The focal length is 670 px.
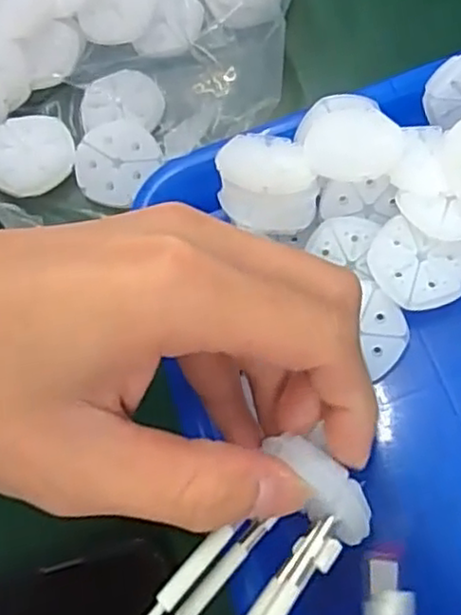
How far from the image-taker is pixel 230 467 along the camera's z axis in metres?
0.188

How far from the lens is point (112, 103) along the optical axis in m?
0.318

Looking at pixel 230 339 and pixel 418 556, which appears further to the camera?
pixel 418 556

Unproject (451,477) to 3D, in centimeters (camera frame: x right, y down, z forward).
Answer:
(8.3, 6.2, 25.8)

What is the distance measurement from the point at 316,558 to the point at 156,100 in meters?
0.214

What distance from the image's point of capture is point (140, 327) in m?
0.168

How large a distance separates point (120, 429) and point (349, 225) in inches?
4.88

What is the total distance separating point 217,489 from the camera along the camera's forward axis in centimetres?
18.6

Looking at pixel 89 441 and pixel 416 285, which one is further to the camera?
pixel 416 285

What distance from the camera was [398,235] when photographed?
251 millimetres

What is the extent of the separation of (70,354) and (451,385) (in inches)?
6.09

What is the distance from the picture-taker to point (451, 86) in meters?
0.266

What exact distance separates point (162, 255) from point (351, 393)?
0.062 metres

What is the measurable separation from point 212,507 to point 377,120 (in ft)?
0.488

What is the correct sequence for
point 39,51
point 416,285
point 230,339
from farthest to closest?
point 39,51, point 416,285, point 230,339

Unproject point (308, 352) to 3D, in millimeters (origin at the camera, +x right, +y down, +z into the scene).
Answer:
(21, 11, 176)

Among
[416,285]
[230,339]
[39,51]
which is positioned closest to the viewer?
[230,339]

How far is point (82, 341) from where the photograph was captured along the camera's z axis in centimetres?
17.4

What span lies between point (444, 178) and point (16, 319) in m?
0.153

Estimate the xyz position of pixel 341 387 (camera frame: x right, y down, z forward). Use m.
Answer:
(0.030, 0.020, 0.182)

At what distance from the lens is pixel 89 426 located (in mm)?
184

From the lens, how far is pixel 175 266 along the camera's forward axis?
0.557ft

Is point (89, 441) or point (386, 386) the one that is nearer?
point (89, 441)
